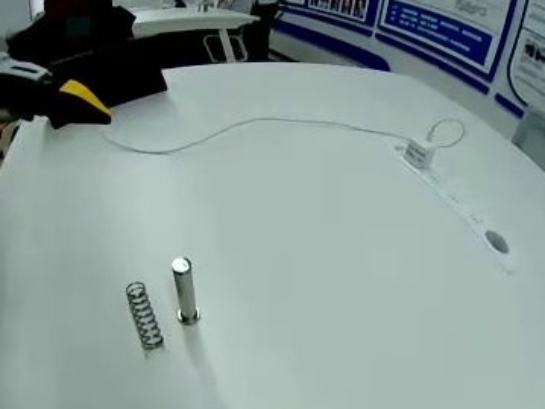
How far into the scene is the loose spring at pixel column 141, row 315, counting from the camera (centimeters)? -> 19.7 cm
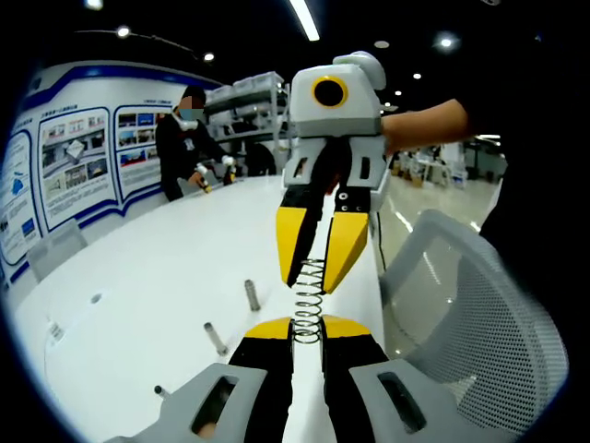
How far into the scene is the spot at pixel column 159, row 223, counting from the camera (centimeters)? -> 70.3 cm
